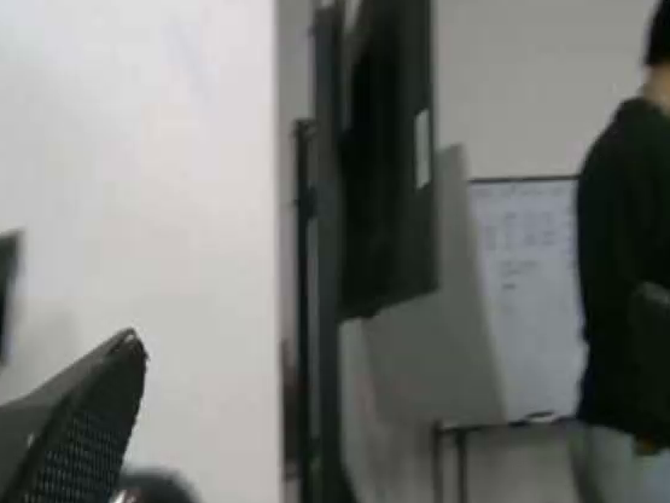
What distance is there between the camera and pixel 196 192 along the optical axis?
841 mm

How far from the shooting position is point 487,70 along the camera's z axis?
10.388ft

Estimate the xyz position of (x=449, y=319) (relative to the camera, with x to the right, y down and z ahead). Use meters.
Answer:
(0.342, 0.154, 1.749)

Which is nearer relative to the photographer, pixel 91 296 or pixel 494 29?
pixel 91 296

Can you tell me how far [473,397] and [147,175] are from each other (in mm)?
1219

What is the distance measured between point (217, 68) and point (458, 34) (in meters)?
2.531

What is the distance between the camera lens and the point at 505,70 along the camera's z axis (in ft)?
10.416

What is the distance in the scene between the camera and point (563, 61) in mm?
3203

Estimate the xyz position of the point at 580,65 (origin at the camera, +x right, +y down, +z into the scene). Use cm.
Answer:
(133.4, -75.4, 321.3)

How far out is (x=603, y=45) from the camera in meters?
3.233

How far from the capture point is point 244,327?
837 millimetres

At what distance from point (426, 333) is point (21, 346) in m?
1.251

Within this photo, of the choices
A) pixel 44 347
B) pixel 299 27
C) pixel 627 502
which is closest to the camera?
pixel 44 347

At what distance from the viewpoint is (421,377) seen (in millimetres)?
1886

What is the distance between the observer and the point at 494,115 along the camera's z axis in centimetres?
314.8

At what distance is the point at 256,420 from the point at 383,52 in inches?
17.72

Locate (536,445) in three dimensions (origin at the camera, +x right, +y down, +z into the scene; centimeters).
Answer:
(92.3, 66.6, 266.8)

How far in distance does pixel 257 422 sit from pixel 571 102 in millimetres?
2846

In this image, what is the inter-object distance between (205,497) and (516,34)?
2.875m

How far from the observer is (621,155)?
3.947 ft

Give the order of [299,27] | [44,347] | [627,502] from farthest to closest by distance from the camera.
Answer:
1. [299,27]
2. [627,502]
3. [44,347]

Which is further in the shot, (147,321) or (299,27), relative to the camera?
(299,27)

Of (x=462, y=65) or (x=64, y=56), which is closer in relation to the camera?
(x=64, y=56)
